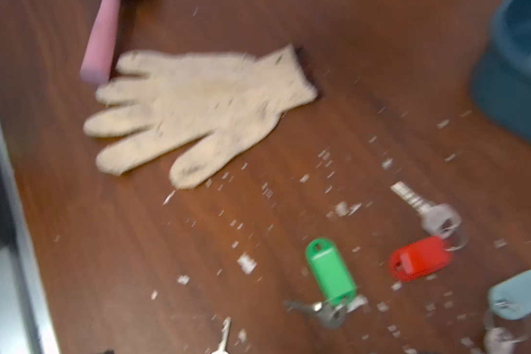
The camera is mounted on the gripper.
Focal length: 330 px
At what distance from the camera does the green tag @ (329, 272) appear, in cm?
24.3 cm
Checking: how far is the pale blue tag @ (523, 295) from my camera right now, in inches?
9.0 in
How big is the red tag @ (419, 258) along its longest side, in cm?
4.4 cm
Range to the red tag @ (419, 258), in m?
0.238 m
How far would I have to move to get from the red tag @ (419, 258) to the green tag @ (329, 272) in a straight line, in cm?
6.6 cm
